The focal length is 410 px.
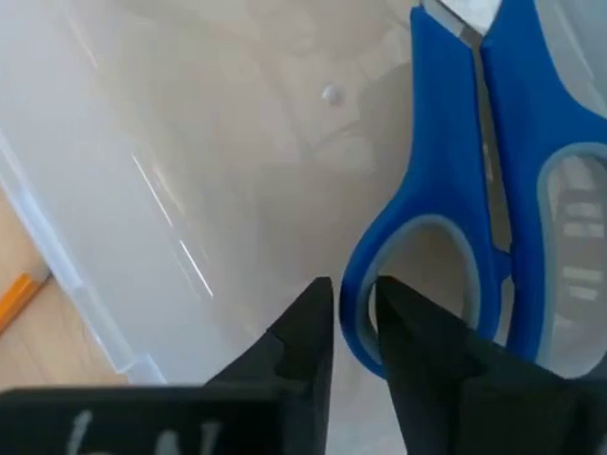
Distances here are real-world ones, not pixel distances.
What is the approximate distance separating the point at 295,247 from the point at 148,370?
7.4 centimetres

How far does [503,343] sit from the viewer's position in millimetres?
96

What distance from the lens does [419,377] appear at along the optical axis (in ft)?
0.249

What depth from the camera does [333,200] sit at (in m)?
0.110

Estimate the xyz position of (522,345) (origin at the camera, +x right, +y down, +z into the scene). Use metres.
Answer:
(0.050, 0.027, 0.091)

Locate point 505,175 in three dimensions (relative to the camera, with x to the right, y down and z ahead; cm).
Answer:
(4.2, -1.1, 8.2)

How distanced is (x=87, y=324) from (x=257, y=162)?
90 mm

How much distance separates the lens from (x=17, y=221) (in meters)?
0.147

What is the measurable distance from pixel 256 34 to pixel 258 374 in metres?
0.087

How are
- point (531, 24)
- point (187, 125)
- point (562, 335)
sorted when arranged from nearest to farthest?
point (531, 24) < point (562, 335) < point (187, 125)

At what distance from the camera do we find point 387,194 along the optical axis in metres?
0.106

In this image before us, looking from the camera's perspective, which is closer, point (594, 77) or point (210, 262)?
point (594, 77)

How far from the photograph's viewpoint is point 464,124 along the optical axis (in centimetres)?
7.9

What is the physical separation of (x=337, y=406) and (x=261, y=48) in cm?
10.3

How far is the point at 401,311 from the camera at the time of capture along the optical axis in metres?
0.084

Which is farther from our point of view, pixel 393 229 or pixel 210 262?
pixel 210 262

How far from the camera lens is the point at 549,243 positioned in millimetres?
83
